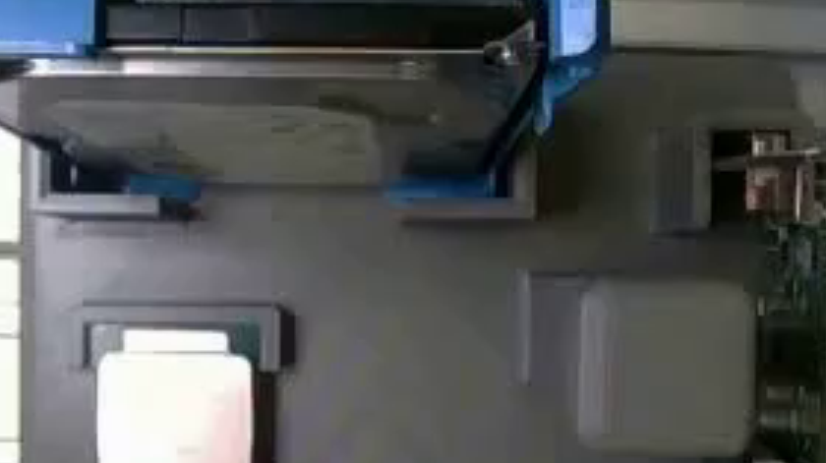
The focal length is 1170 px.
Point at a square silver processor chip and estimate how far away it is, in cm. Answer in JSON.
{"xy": [172, 405], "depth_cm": 31.4}
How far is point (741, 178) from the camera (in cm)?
28.3
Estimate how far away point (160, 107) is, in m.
0.209
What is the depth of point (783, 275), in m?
0.260
